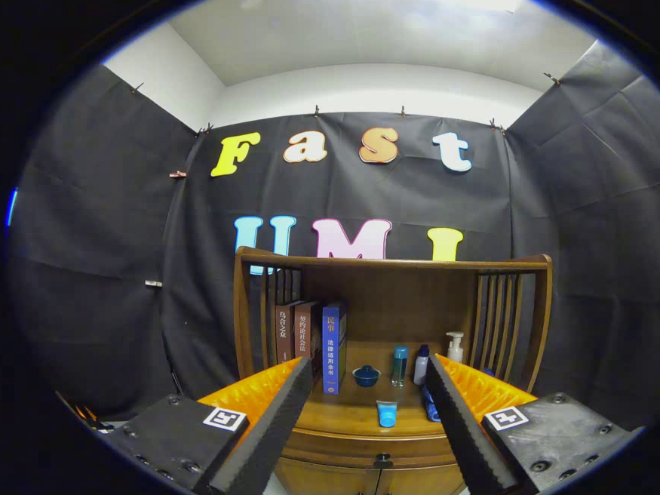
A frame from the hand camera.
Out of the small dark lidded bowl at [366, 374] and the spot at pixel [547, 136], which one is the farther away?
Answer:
The spot at pixel [547, 136].
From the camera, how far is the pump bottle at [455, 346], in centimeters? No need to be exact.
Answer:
Roughly 53 cm.
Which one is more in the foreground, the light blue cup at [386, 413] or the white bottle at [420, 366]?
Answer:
The light blue cup.
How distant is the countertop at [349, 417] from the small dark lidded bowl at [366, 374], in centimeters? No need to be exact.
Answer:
Roughly 17 cm.
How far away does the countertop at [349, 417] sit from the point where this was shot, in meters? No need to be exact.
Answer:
Roughly 0.40 m.
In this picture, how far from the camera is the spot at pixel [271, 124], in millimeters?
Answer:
Roughly 1382 mm.
